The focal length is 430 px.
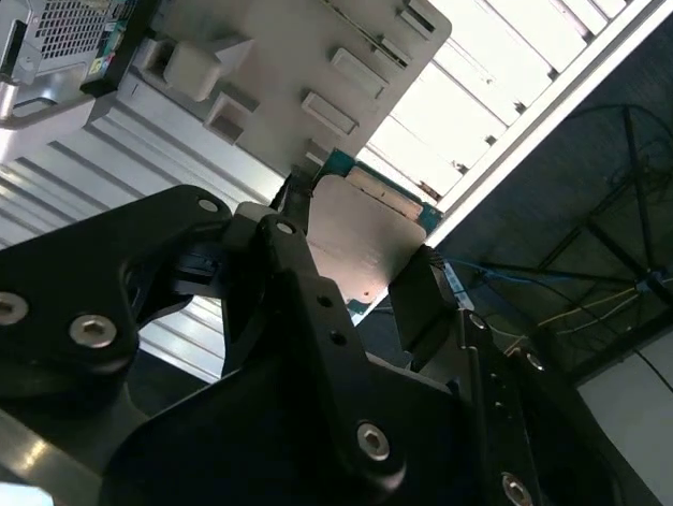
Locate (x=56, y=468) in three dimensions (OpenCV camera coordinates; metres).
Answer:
(-0.036, 0.028, 0.054)

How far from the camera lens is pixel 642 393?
1.176 metres

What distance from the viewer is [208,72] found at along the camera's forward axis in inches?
10.67

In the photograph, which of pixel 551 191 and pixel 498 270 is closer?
pixel 551 191

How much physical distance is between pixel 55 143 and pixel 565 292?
60.38 inches

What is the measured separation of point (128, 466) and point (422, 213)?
0.384 ft

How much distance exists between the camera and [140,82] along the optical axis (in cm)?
40.8

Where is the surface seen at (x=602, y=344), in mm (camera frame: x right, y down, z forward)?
(1015, 348, 1616)

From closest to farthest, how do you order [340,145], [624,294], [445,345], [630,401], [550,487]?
1. [550,487]
2. [445,345]
3. [340,145]
4. [630,401]
5. [624,294]

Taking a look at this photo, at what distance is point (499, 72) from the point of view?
402 millimetres

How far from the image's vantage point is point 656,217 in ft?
4.470

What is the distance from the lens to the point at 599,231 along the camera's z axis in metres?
1.341

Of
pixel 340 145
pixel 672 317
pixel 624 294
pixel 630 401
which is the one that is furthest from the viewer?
pixel 624 294

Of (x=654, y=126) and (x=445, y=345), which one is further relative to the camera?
(x=654, y=126)

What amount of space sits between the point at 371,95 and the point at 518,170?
1.037 metres

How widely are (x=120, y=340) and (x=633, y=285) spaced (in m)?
1.333

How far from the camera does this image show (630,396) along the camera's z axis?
1197mm

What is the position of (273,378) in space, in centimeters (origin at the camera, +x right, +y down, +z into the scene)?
(-1.1, 2.2, 7.6)

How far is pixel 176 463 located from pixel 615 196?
5.045ft

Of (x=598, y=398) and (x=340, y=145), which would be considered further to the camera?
(x=598, y=398)

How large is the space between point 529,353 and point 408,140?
13.82 inches

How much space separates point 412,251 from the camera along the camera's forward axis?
15.4 centimetres

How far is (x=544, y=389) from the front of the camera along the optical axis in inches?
4.03
